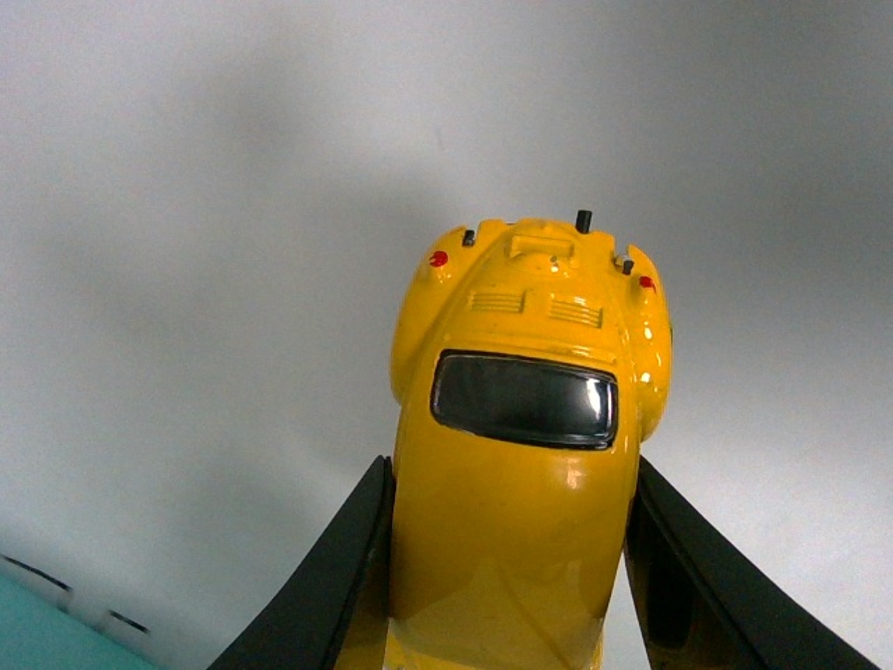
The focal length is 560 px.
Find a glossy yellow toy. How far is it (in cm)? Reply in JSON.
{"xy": [532, 363], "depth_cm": 7.7}
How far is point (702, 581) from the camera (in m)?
0.068
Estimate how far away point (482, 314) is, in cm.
8.0
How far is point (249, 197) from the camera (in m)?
0.220
